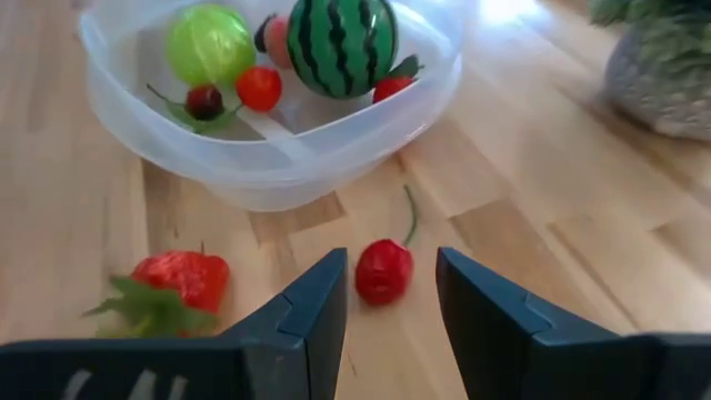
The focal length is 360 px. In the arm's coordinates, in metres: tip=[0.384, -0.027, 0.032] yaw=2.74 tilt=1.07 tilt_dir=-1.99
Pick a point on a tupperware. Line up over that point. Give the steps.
Tupperware: at (300, 149)
Spot straight below the gripper: (385, 320)
Offset right in the image ≈ -0.033 m
Offset up in the image ≈ 0.046 m
Image right, in the arm's axes = (cos(yaw), sin(yaw)) = (cos(2.74), sin(2.74)) = (-0.920, 0.391)
Image up, in the arm's axes = (-sin(yaw), cos(yaw)) = (-0.391, -0.920)
Move = offset right × image right + offset up × image up = -0.033 × (-0.920, 0.391) + 0.046 × (-0.391, -0.920) = (0.012, -0.055) m
Goal = tip + move = (0.384, -0.027) + (0.012, -0.055) = (0.396, -0.082) m
Distance to move = √(0.012² + (-0.055)²) = 0.056 m
Lined up already (within 0.02 m)? 0.056 ≥ 0.02, so no
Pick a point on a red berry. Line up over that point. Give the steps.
Red berry: at (383, 268)
Spot straight below the gripper: (385, 320)
Offset right in the image ≈ -0.001 m
Offset up in the image ≈ 0.015 m
Image right, in the arm's axes = (cos(yaw), sin(yaw)) = (cos(2.74), sin(2.74)) = (-0.920, 0.391)
Image up, in the arm's axes = (-sin(yaw), cos(yaw)) = (-0.391, -0.920)
Move = offset right × image right + offset up × image up = -0.001 × (-0.920, 0.391) + 0.015 × (-0.391, -0.920) = (-0.005, -0.014) m
Goal = tip + move = (0.384, -0.027) + (-0.005, -0.014) = (0.379, -0.041) m
Distance to move = √((-0.005)² + (-0.014)²) = 0.015 m
Lined up already (within 0.02 m)? 0.015 < 0.02, so yes
